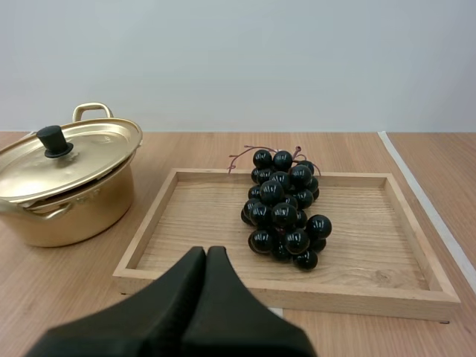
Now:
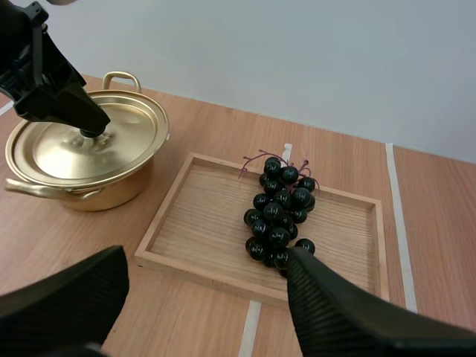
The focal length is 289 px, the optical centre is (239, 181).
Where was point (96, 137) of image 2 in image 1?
[62, 156]
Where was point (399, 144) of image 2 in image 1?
[392, 131]
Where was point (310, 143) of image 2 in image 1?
[300, 145]
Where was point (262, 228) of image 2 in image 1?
[262, 212]
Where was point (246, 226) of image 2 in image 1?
[246, 226]
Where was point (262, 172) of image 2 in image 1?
[252, 169]
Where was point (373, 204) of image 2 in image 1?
[385, 179]
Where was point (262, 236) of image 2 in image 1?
[265, 219]
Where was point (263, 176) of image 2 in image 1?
[254, 171]
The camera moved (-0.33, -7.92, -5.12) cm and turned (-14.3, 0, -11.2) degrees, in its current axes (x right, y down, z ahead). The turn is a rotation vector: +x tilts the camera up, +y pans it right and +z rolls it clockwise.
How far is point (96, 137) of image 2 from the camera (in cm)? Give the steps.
In image 1: (62, 156)
Lens distortion: small
Without the rotation = (62, 156) rotated by (14.3, 0, 11.2) degrees = (66, 43)
Parallax in y = 43 - 137 = -94 px
Pixels from centre = 43 - 181 = -138 px
Depth = (focal length · move down - pixels from centre · move ahead) / parallax = (289 · (-7.92) - (-138) · (-5.12)) / (-94) = (-2288.88 - 706.56) / (-94) = -2995.44 / (-94) = 31.9 cm
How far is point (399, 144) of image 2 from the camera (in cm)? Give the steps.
In image 1: (392, 131)
Lens distortion: small
Without the rotation = (392, 131) rotated by (14.3, 0, 11.2) degrees = (416, 86)
Parallax in y = 86 - 144 = -58 px
Pixels from centre = 86 - 181 = -95 px
Depth = (focal length · move down - pixels from centre · move ahead) / parallax = (289 · (-7.92) - (-95) · (-5.12)) / (-58) = (-2288.88 - 486.4) / (-58) = -2775.28 / (-58) = 47.8 cm
